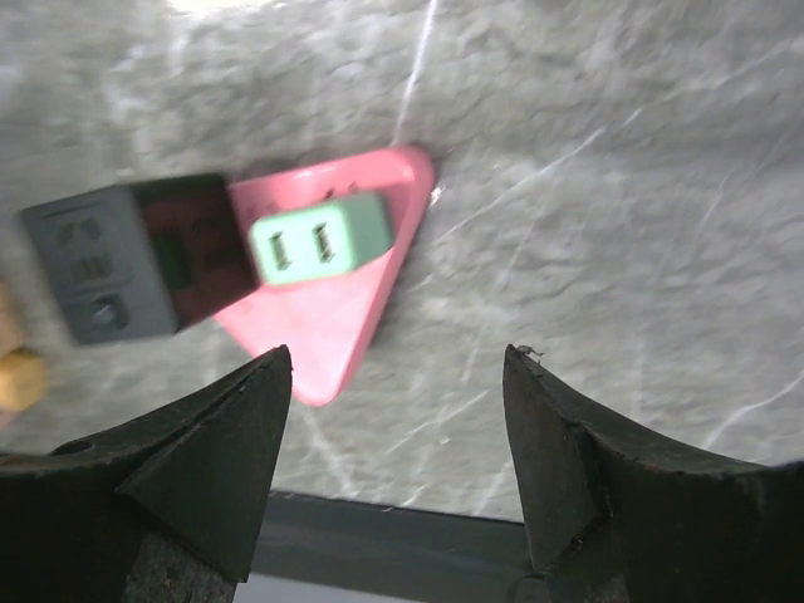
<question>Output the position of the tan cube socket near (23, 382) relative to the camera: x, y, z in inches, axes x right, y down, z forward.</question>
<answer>(-11.4, 2.4, 14.3)</answer>
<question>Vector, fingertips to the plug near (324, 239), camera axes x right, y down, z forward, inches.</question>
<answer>(-1.0, -1.6, 1.0)</answer>
